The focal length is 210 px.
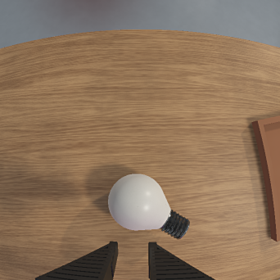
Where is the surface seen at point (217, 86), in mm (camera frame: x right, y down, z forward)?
(99, -72, 262)

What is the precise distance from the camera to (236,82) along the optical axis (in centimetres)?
26.3

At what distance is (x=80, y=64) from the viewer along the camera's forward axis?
259mm

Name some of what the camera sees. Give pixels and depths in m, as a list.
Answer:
- bulb (144,206): 0.187 m

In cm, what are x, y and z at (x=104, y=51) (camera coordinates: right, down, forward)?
(-4.6, -11.7, 26.2)

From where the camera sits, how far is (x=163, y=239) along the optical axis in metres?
0.24

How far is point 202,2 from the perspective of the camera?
1013 millimetres

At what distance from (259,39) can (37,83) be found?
47.44 inches

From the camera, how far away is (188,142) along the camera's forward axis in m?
0.25

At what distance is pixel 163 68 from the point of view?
262 millimetres

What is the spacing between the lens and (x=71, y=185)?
0.24 metres

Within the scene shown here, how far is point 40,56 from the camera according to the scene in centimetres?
25.9
